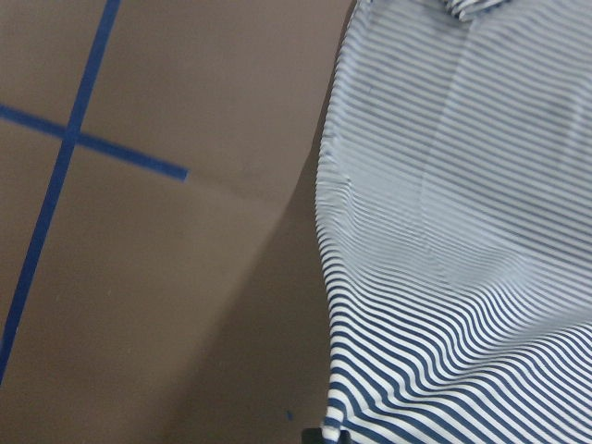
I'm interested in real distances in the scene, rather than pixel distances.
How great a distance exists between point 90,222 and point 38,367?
4.76 inches

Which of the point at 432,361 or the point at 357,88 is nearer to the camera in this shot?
the point at 432,361

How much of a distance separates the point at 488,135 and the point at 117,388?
0.344 metres

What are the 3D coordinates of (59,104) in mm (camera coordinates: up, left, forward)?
(90, 177, 322)

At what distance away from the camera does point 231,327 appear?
1.087ft

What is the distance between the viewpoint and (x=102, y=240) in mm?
327

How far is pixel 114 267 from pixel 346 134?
0.668 feet

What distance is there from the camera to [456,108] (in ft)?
1.060

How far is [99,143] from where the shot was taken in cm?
32.3

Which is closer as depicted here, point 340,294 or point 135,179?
point 340,294

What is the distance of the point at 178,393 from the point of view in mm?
334

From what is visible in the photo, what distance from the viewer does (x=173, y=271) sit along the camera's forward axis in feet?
1.079

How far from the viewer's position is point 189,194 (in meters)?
0.326

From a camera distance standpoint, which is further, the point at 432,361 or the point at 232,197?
the point at 232,197

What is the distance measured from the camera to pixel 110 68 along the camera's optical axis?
32.0 centimetres

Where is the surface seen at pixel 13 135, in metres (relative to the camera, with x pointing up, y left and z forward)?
(0.067, 0.213, 0.323)

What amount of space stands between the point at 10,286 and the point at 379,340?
28.7 cm

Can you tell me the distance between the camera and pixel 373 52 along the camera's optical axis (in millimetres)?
321

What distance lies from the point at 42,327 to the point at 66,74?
0.194 metres

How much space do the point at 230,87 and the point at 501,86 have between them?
0.203 m

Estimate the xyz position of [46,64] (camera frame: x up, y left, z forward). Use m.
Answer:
(0.120, 0.186, 0.320)
